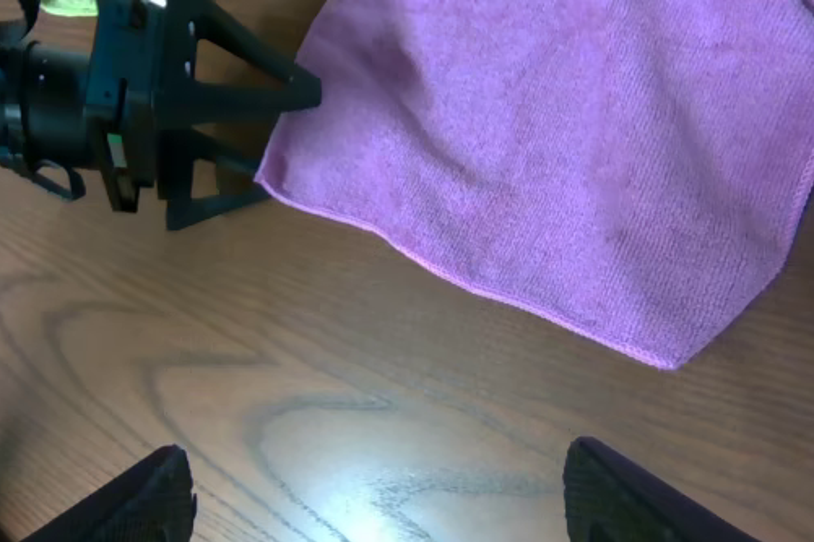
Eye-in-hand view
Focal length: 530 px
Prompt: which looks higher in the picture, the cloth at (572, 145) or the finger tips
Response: The cloth at (572, 145)

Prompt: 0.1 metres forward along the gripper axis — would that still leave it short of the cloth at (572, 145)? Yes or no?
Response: Yes

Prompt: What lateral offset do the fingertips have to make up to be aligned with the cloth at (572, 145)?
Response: Right 0.104 metres

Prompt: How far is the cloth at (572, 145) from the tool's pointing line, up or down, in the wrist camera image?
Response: Up 0.027 metres

